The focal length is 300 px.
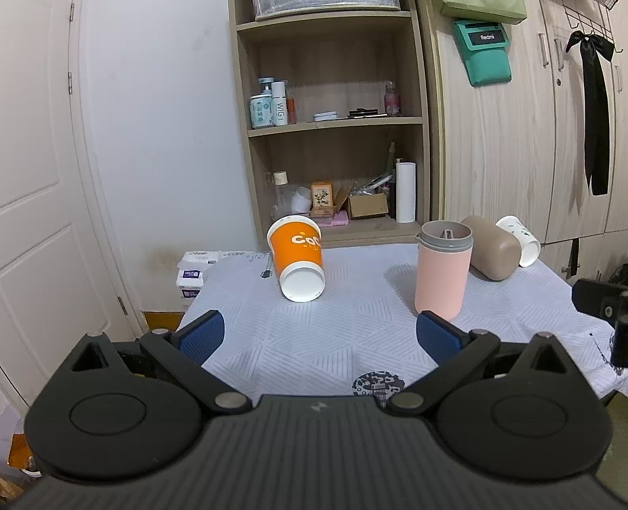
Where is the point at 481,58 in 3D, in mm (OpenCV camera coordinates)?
(401, -464, 519)

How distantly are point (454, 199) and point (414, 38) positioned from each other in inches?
17.40

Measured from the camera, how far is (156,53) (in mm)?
896

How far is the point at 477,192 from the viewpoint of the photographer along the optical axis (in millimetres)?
698

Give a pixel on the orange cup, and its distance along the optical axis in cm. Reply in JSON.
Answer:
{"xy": [296, 256], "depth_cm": 40.4}

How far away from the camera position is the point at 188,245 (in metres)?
1.26

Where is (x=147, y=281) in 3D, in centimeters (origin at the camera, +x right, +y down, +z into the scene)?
(-83.2, 13.8, 134.3)

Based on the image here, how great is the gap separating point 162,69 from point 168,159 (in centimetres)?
38.8

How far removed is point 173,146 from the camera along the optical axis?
1070mm

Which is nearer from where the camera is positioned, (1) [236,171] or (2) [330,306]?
(2) [330,306]

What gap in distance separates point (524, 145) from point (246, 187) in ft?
3.22

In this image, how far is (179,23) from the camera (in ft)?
2.77

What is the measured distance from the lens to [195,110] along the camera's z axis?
3.312 ft

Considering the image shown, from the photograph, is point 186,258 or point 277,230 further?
point 186,258

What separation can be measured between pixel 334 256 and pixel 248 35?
660mm

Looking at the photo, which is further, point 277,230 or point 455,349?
point 277,230

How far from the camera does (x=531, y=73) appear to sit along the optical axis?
53.7 cm

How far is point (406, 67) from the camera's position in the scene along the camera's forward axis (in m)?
0.72
